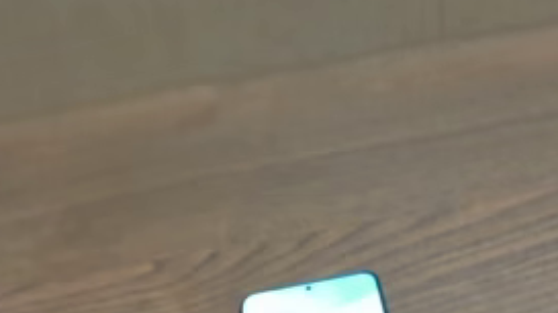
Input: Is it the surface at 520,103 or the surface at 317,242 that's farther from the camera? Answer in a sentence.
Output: The surface at 520,103 is deeper.
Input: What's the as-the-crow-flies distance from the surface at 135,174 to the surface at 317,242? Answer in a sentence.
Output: It comes to 178 millimetres.
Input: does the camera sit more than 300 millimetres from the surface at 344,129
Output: Yes
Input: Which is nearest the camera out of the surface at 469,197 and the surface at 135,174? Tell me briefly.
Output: Going with the surface at 469,197.
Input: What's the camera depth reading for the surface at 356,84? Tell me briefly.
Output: About 579 millimetres from the camera.
